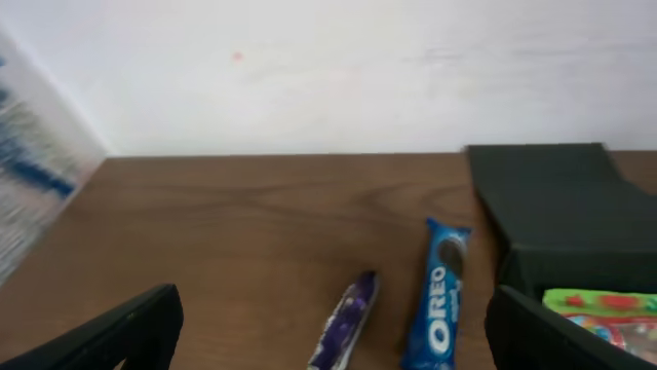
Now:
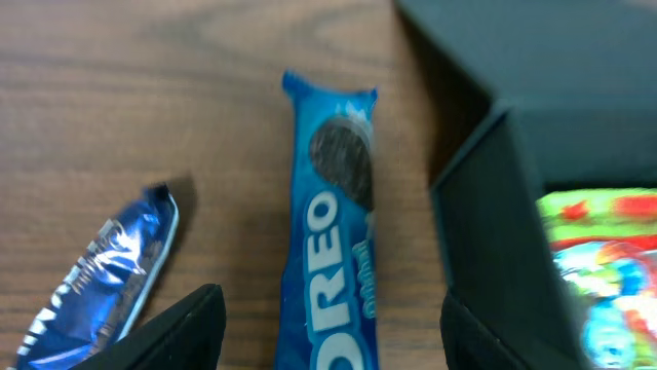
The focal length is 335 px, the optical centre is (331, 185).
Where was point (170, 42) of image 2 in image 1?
[362, 206]
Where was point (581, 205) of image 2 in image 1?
[577, 298]
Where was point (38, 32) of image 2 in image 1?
[305, 200]
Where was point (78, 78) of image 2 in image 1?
[323, 222]
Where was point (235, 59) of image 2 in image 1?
[393, 215]
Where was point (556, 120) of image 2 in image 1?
[542, 255]
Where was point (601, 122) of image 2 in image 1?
[565, 257]
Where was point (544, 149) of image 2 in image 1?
[545, 268]
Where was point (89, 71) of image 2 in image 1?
[327, 219]
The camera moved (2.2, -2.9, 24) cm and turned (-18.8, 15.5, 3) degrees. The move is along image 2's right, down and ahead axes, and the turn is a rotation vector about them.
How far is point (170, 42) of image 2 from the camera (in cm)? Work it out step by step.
Same point in image 1: (362, 206)
Lens distortion: small
Without the rotation = (362, 206) rotated by (18.8, -15.5, -3) degrees = (267, 94)
Disparity in x = 267 - 170 = 97 px
Pixels from centre = 267 - 331 = -64 px
Depth = (focal length · move right - pixels from centre · move ahead) / disparity = (335 · 2.2 - (-64) · 24) / 97 = (737 - (-1536)) / 97 = 2273 / 97 = 23.4 cm
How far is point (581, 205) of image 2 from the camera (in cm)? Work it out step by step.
Same point in image 1: (577, 298)
Lens distortion: small
Without the rotation = (577, 298) rotated by (18.8, -15.5, -3) degrees = (453, 168)
Disparity in x = 453 - 581 = -128 px
Pixels from centre = 453 - 331 = 122 px
Depth = (focal length · move right - pixels from centre · move ahead) / disparity = (335 · 2.2 - 122 · 24) / (-128) = (737 - 2928) / (-128) = -2191 / (-128) = 17.1 cm
